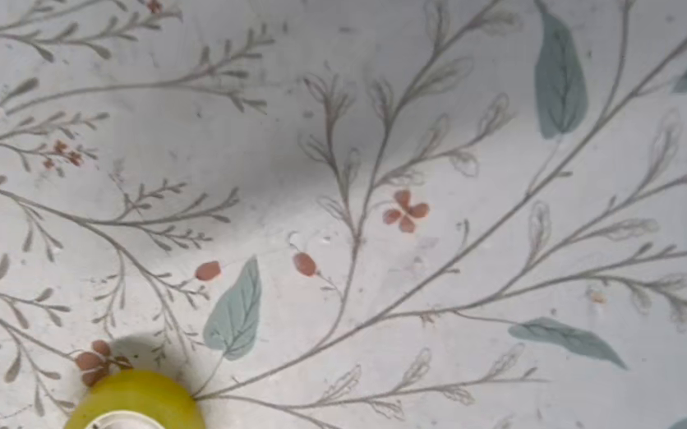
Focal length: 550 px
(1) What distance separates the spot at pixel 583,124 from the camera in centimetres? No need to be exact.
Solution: 19
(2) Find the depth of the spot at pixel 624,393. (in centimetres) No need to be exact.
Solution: 20
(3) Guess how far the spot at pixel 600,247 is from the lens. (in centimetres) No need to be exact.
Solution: 19
